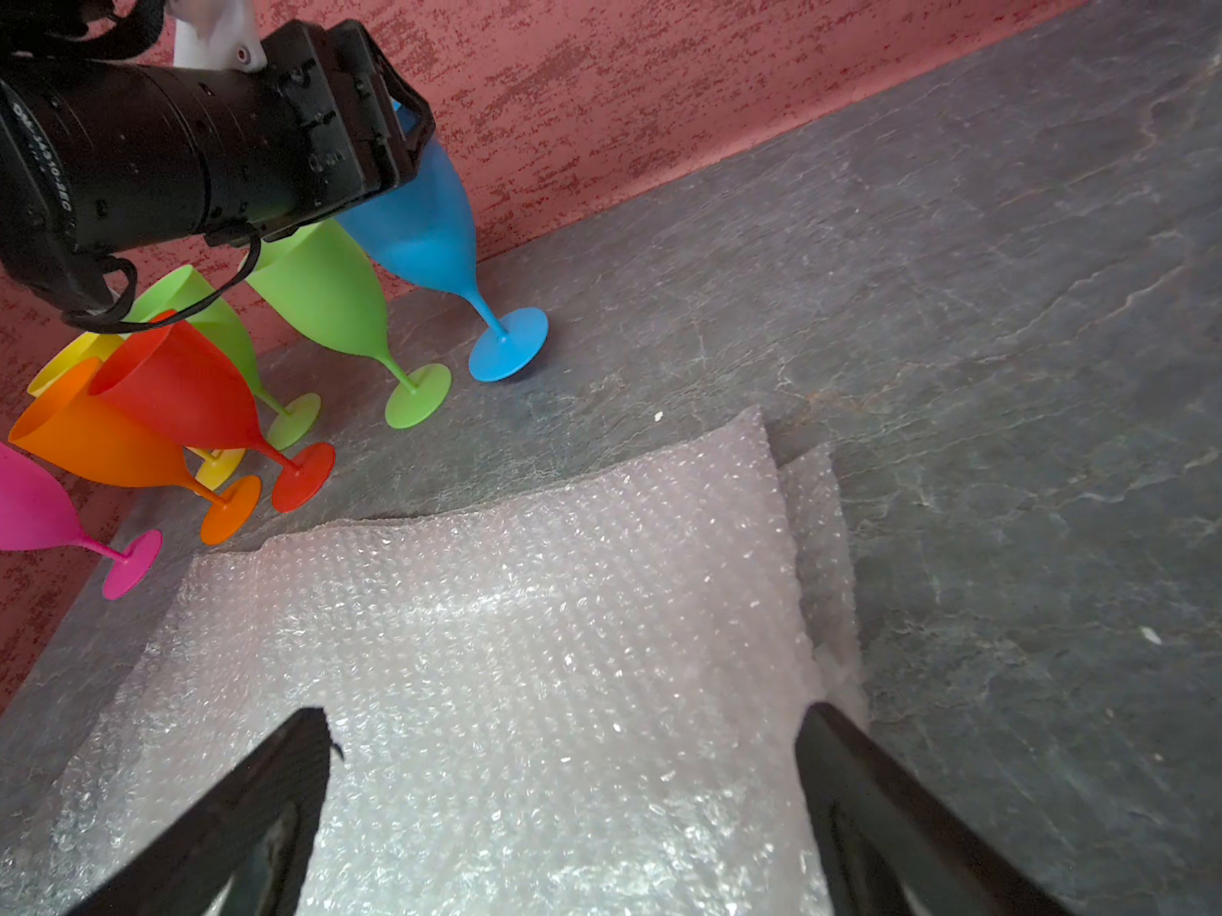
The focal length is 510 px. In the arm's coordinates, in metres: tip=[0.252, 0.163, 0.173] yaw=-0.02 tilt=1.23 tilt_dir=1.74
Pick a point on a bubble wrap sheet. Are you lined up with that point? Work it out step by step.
Bubble wrap sheet: pixel (551, 653)
Where the gripper would land if lowered vertically: (728, 835)
Offset right in the picture ≈ -0.071 m
Offset up in the picture ≈ 0.072 m
Picture right, in the arm's axes = (cos(yaw), sin(yaw)) = (cos(-0.02), sin(-0.02)) = (1.000, -0.020)
Picture up, in the arm's axes = (-sin(yaw), cos(yaw)) = (0.020, 1.000)
Move = offset right × picture right + offset up × picture up = -0.071 × (1.000, -0.020) + 0.072 × (0.020, 1.000) = (-0.070, 0.073) m
New position = tip + move = (0.252, 0.163) + (-0.070, 0.073) = (0.182, 0.236) m
Distance to move = √((-0.070)² + 0.073²) = 0.101 m
Lined up (within 0.02 m)? 0.101 ≥ 0.02, so no
